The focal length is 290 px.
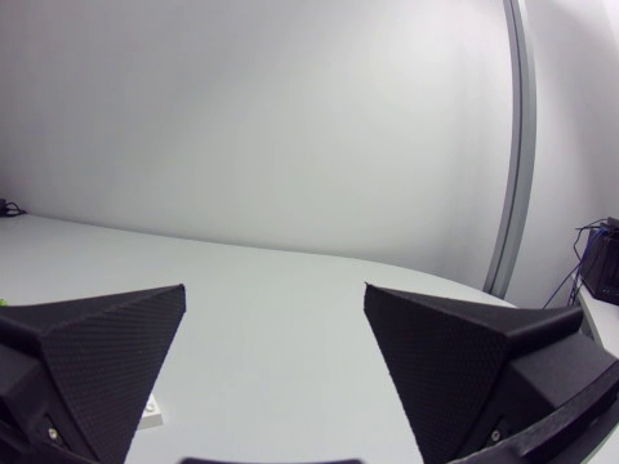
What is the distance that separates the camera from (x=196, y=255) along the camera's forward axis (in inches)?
25.93

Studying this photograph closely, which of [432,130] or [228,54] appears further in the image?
[432,130]

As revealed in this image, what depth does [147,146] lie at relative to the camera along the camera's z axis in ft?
2.324

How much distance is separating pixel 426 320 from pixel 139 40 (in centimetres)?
95.1

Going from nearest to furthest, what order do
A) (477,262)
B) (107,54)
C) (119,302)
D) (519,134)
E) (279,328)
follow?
(119,302) → (279,328) → (519,134) → (107,54) → (477,262)

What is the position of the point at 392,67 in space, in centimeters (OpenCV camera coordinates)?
(24.2, -44.8, 70.0)

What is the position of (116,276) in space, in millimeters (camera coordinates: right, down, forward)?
(-368, 92, 475)

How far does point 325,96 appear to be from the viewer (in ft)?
2.335

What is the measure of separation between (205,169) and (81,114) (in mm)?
476

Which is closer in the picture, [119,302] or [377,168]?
[119,302]

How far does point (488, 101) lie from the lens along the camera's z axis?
0.739 metres

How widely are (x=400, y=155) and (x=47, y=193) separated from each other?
3.810 feet

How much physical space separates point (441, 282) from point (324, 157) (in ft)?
1.450

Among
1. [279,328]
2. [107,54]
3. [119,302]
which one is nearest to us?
[119,302]

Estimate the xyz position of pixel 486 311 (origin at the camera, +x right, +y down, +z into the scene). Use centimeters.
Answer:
(4.8, 2.2, 6.7)

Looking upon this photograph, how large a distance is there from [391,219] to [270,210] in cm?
34.1

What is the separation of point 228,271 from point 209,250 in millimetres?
138

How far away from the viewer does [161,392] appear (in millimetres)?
251

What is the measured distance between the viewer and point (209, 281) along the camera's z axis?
0.541 metres

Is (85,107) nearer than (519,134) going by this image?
No

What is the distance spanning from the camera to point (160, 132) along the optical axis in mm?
701

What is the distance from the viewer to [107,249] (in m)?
0.592

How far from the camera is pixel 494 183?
81.0cm
